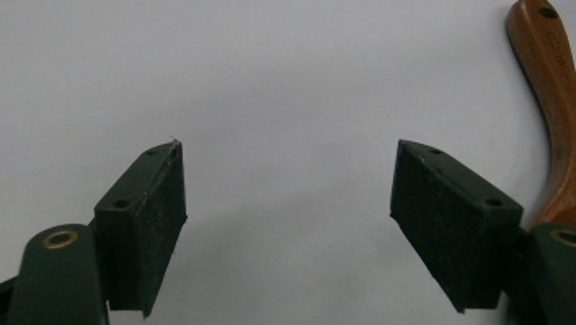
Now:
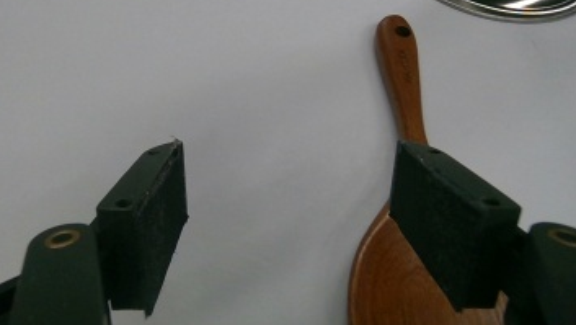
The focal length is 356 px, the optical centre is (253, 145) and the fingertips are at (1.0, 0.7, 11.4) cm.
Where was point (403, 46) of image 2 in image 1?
[551, 28]
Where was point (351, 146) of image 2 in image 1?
[490, 128]
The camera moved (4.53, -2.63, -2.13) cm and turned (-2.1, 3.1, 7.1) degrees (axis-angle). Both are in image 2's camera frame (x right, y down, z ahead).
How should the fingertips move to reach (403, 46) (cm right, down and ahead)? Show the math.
In image 1: (551, 28)
Lens distortion: small
Corrected for the turn = (551, 28) rotated by (2.1, -3.1, -7.1) degrees = (507, -15)
Shift in x = 507 - 403 = 104 px
Pixels from centre = 507 - 253 = 254 px
Depth = (focal length * move right - pixels from centre * move ahead) / shift = (356 * 4.53 - 254 * (-2.13)) / 104 = (1612.68 - (-541.02)) / 104 = 2153.7 / 104 = 20.7 cm
Right of the camera = (x - centre x) * depth / focal length = (403 - 253) * 20.7 / 356 = 8.7 cm
Down from the camera = (y - centre y) * depth / focal length = (46 - 145) * 20.7 / 356 = -5.8 cm
From the fingertips = (right, down, depth) - fingertips = (8.7, -5.8, 20.7) - (1.0, 0.7, 11.4) = (7.7, -6.5, 9.3) cm
Would closing now pinch that exact spot? no
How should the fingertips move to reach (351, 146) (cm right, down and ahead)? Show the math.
In image 1: (490, 128)
Lens distortion: small
Corrected for the turn = (490, 128) rotated by (2.1, -3.1, -7.1) degrees = (459, 89)
Shift in x = 459 - 351 = 108 px
Pixels from centre = 459 - 253 = 206 px
Depth = (focal length * move right - pixels from centre * move ahead) / shift = (356 * 4.53 - 206 * (-2.13)) / 108 = (1612.68 - (-438.78)) / 108 = 2051.46 / 108 = 19.0 cm
Right of the camera = (x - centre x) * depth / focal length = (351 - 253) * 19.0 / 356 = 5.2 cm
Down from the camera = (y - centre y) * depth / focal length = (146 - 145) * 19.0 / 356 = 0.1 cm
From the fingertips = (right, down, depth) - fingertips = (5.2, 0.1, 19.0) - (1.0, 0.7, 11.4) = (4.2, -0.6, 7.6) cm
Would closing now pinch that exact spot? no
